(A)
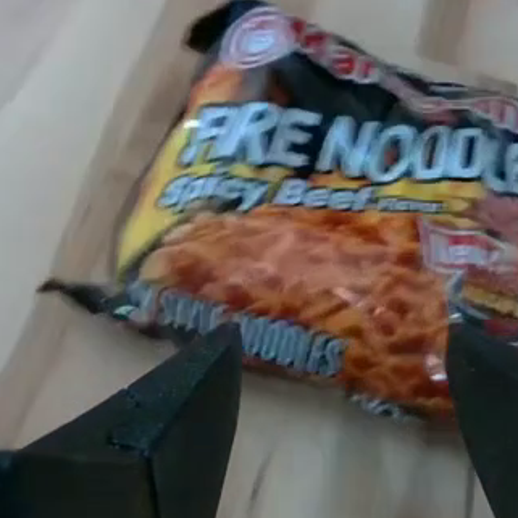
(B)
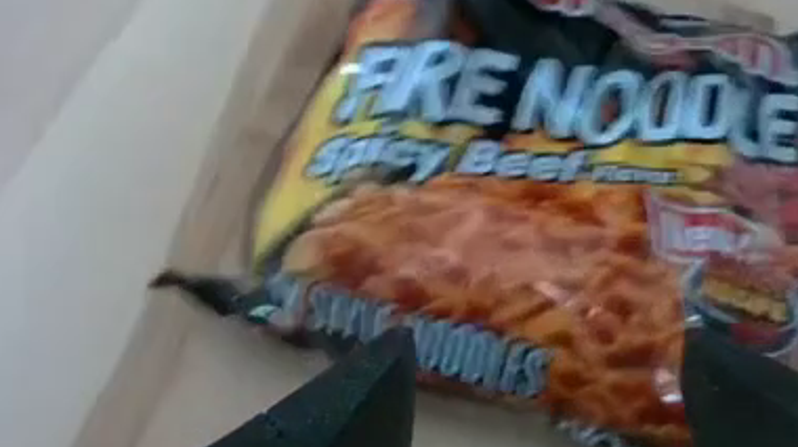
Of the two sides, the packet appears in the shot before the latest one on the right.
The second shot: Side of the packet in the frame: right.
